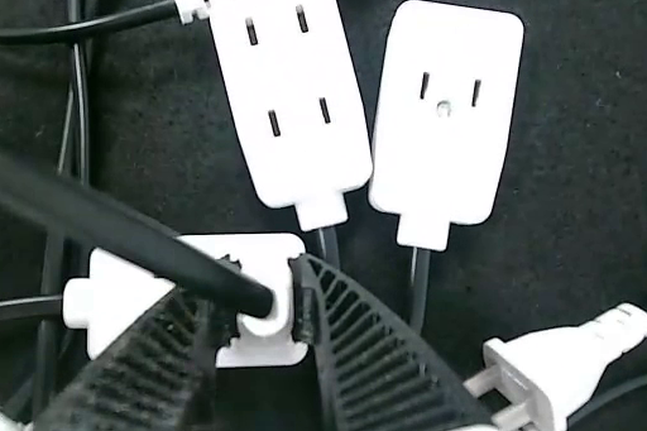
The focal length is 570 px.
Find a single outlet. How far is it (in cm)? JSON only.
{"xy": [447, 115], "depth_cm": 13.0}
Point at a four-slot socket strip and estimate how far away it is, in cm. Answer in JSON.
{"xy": [291, 106], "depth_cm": 12.9}
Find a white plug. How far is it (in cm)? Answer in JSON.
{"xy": [109, 291], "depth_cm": 12.1}
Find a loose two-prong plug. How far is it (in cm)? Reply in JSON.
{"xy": [556, 367], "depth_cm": 12.9}
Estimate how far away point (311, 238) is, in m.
0.145
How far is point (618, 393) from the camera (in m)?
0.142
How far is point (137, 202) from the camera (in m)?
0.146
